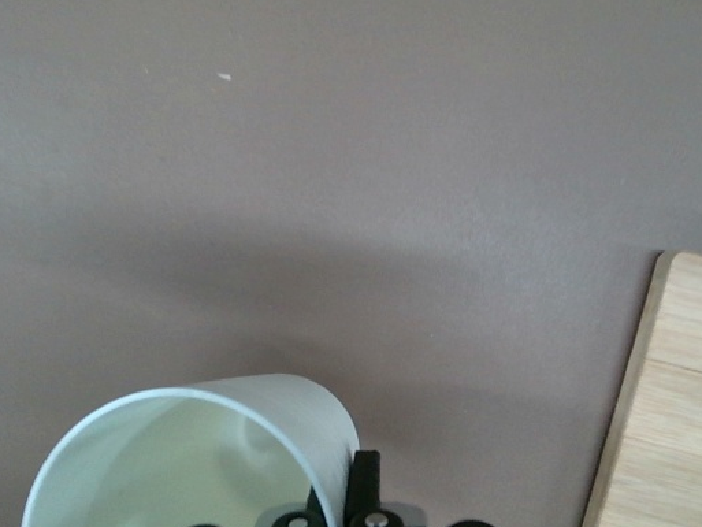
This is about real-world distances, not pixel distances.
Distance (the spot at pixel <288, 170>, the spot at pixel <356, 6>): 3.4 in
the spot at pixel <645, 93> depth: 9.9 in
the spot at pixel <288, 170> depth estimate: 10.4 in
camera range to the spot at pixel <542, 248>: 10.0 in
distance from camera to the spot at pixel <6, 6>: 10.9 in
